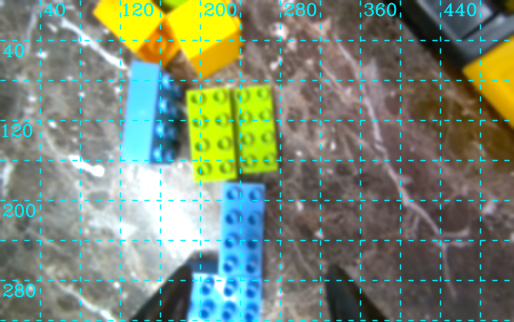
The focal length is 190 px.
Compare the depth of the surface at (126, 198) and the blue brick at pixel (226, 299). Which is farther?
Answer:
the surface at (126, 198)
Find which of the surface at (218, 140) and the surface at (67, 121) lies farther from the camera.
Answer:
the surface at (67, 121)
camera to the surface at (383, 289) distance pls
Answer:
157 mm
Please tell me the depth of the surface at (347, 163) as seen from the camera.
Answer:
160 mm
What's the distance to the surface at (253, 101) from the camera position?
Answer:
151 mm
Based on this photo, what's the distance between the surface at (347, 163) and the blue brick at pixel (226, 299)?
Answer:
138 mm
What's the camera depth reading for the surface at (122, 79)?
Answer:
162 mm
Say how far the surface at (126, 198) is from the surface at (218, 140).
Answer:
95 mm
